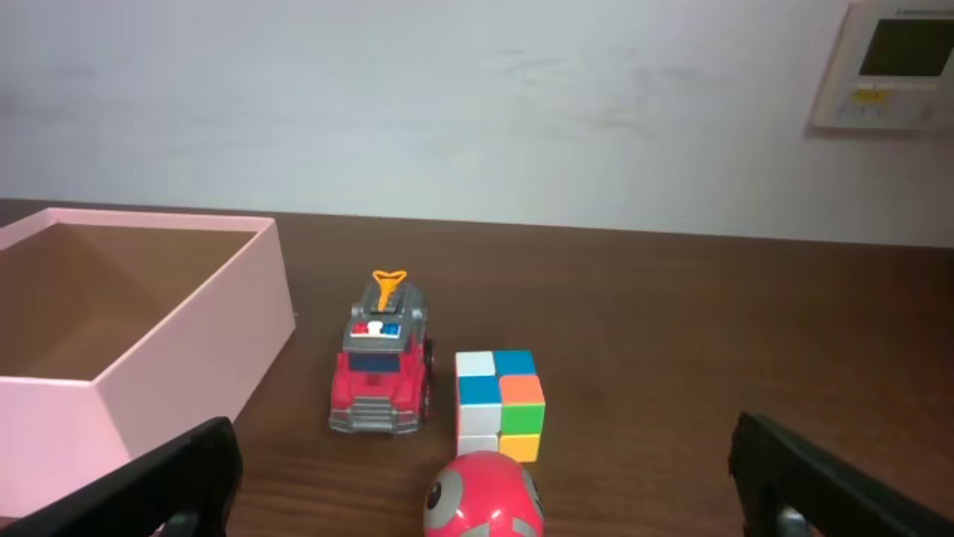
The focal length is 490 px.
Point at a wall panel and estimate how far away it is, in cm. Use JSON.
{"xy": [892, 63], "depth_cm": 49.1}
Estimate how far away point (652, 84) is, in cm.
53.2
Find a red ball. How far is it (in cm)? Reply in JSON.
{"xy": [483, 500], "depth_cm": 21.8}
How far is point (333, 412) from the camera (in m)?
0.299
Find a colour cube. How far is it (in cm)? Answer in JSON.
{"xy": [500, 402], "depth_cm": 27.8}
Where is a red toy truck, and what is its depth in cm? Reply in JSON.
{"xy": [382, 372], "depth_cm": 30.4}
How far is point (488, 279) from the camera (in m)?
0.501
